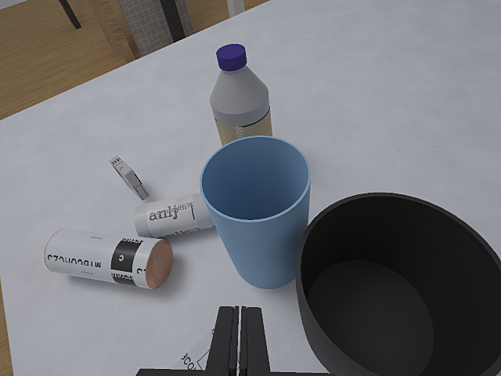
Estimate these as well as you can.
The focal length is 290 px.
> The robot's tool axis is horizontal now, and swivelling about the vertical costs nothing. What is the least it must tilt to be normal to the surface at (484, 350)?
2°
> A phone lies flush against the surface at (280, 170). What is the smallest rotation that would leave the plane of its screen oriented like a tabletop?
90°
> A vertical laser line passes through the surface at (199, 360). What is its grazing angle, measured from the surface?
90°
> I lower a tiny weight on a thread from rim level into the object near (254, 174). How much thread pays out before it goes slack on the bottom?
14 cm
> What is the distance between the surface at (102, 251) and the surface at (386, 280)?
30 cm
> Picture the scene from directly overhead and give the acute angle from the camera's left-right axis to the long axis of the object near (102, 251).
11°
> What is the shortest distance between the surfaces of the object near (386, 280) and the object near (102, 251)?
15 cm
